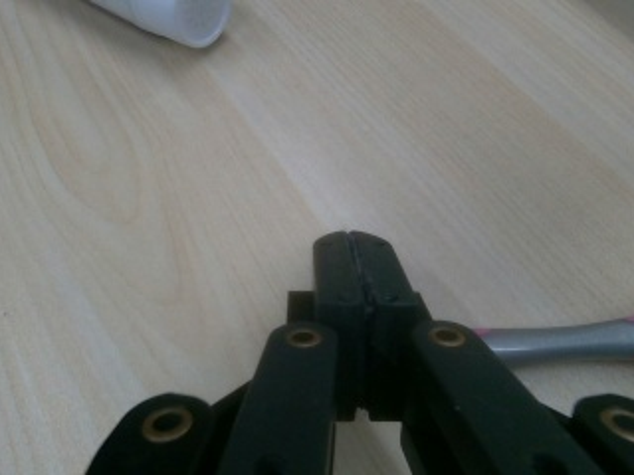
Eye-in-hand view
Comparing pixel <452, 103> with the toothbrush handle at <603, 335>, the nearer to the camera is the toothbrush handle at <603, 335>.
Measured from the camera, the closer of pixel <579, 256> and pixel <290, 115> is pixel <579, 256>.
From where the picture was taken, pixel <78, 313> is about 11.8 cm away.
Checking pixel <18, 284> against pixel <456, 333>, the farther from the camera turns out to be pixel <18, 284>.
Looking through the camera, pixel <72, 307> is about 11.9 cm away.
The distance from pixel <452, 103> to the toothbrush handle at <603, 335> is 8.1 cm.
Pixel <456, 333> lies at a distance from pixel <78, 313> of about 10.1 cm.
